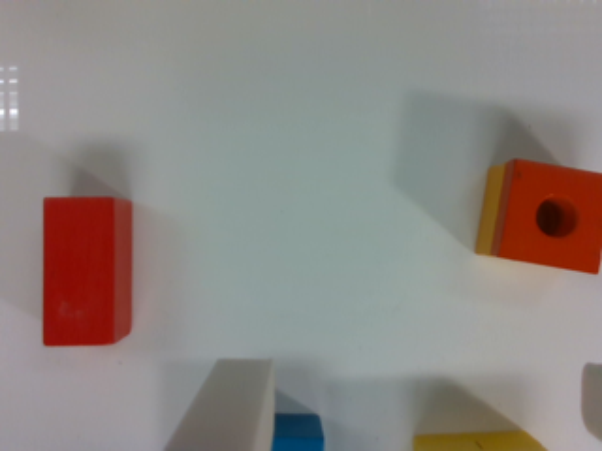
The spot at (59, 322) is 3cm above the work surface.
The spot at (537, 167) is 3cm above the work surface.
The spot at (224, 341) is 0cm above the work surface.
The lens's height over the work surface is 26cm.
